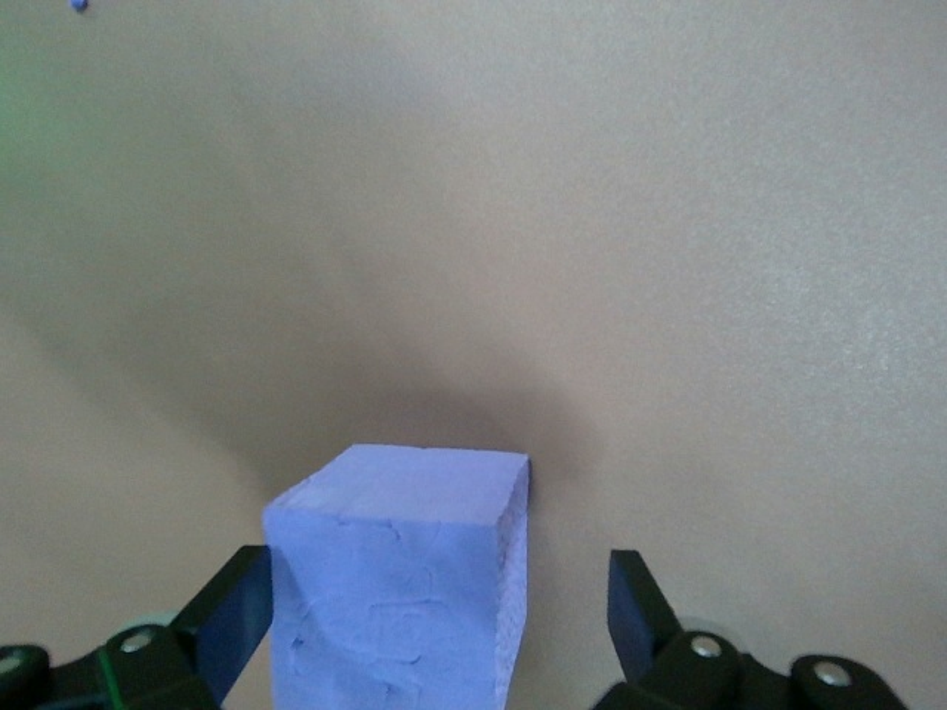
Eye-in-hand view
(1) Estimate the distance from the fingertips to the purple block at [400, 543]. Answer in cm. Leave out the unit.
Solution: 3.5
